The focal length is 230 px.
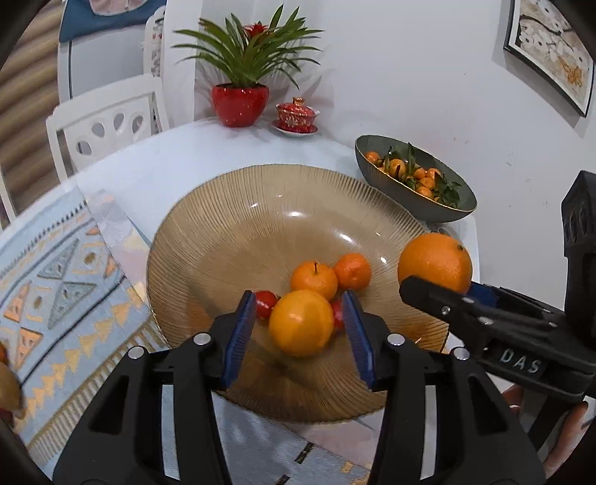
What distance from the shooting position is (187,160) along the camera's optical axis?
390 millimetres

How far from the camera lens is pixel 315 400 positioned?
0.132 metres

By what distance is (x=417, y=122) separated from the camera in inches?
17.10

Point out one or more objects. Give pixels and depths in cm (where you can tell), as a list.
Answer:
- amber glass plate (231, 209)
- stem (315, 266): 21.0 cm
- patterned cloth (56, 284)

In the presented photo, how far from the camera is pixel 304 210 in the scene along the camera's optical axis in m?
0.289

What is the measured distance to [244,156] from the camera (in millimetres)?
431

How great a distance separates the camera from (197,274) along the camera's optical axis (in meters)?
0.201

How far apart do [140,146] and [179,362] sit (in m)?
0.561

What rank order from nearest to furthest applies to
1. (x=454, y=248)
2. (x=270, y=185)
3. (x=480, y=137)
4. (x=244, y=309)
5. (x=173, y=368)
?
(x=173, y=368)
(x=244, y=309)
(x=454, y=248)
(x=270, y=185)
(x=480, y=137)

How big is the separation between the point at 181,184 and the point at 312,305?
0.962 feet

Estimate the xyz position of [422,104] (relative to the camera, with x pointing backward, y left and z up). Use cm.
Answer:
(-40.2, -28.2, 30.7)

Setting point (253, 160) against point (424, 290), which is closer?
point (424, 290)

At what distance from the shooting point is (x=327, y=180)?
0.936 feet

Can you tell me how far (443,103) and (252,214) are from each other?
1.569 ft

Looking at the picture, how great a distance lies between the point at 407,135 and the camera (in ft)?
1.531

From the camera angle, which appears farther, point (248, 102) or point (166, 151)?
point (248, 102)

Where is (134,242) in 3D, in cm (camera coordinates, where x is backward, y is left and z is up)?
(-22.1, 19.2, -0.4)

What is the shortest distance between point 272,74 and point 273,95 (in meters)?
0.069
